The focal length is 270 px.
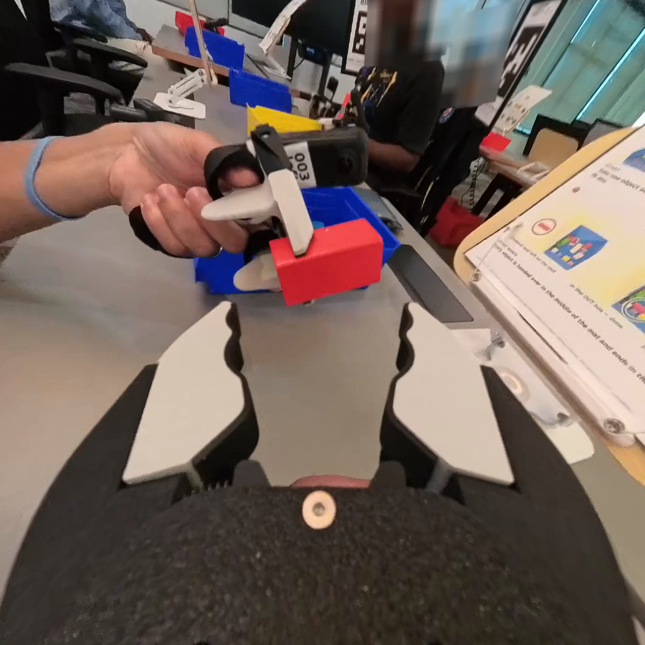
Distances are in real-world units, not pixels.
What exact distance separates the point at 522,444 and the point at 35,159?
1.167 feet

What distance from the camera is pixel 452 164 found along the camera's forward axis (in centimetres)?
128.5

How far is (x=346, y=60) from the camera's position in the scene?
1476 mm

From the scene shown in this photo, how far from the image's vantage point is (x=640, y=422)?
22.5 cm

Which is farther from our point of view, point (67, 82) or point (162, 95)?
point (162, 95)

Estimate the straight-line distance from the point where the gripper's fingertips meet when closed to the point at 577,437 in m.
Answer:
0.466

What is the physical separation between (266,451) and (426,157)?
59.95 inches

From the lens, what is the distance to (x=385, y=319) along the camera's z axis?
449mm

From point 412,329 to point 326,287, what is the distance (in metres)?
0.068

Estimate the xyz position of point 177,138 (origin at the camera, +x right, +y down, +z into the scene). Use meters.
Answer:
(-0.101, -0.129, 0.189)

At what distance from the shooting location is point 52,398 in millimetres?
242

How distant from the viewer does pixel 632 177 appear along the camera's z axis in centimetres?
28.3

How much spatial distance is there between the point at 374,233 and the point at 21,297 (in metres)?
0.389

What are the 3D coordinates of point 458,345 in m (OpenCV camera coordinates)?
(0.048, 0.008, 0.096)

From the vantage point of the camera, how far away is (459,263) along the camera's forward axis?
382mm

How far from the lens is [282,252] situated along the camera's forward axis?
151mm

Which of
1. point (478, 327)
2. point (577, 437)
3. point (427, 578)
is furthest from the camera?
point (478, 327)

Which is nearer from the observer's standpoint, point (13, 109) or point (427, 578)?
point (427, 578)

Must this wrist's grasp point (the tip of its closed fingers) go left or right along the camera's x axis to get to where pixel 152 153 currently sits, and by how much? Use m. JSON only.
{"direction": "left", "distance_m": 0.124}

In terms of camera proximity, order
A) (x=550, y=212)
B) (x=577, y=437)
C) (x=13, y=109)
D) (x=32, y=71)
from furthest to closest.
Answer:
(x=13, y=109) > (x=32, y=71) > (x=577, y=437) > (x=550, y=212)

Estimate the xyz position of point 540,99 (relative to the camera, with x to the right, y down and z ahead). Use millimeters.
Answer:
(2017, -2060, 2505)

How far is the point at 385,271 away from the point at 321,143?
35.1 centimetres

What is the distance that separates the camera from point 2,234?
25.1 cm

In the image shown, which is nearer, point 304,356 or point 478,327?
point 304,356

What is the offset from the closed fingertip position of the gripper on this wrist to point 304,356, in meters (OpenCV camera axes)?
(-0.023, 0.054, 0.208)

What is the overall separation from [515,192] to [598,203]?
2515 millimetres

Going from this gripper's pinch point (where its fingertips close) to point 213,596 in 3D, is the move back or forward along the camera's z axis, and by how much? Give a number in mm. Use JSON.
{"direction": "back", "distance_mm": 104}
